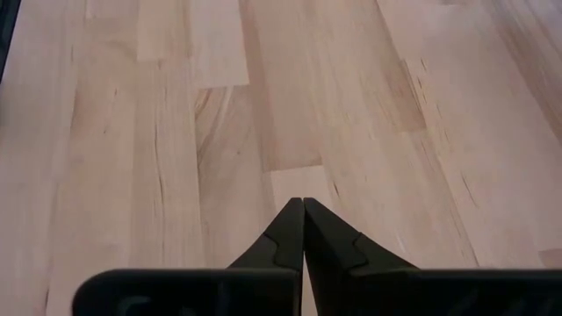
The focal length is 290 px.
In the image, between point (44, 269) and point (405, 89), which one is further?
point (405, 89)

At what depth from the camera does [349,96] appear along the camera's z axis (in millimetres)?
241

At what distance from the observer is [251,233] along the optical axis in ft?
0.634

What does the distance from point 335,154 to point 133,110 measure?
16.2cm

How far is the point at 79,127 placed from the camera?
21.4 centimetres

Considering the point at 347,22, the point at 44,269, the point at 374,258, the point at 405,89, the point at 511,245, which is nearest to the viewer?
the point at 374,258

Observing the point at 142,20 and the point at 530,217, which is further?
the point at 142,20

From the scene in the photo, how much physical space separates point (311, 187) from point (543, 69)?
25.7 cm

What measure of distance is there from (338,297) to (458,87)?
257 millimetres

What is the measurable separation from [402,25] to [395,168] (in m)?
0.153

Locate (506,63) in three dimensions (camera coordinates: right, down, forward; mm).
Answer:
(215, -92, 267)

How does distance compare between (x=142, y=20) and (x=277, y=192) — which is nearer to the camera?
(x=277, y=192)

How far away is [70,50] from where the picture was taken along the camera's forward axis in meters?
0.240

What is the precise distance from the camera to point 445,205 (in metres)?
0.210

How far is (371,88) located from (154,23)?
204 millimetres

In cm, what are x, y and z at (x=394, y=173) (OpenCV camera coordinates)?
(8.8, 1.0, 21.7)

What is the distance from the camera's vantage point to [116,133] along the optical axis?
214 mm

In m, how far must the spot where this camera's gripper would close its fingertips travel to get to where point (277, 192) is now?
0.097

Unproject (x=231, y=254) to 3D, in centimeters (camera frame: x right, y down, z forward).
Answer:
(-3.1, 6.2, 18.7)

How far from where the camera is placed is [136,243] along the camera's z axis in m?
0.186

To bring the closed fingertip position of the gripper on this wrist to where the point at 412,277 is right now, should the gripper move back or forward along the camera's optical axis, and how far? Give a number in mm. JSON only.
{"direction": "back", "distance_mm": 73}

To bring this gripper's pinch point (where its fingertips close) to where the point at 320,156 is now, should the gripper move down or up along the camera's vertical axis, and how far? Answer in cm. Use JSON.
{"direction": "up", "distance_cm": 2.1}

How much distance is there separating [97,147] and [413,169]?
0.239 m

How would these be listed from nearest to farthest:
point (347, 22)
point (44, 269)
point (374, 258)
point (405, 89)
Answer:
point (374, 258) < point (44, 269) < point (405, 89) < point (347, 22)

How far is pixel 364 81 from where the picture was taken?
248mm

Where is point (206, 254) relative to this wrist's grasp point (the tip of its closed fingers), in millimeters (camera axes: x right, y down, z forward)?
(-58, 43, 77)

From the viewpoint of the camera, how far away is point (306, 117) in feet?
0.756
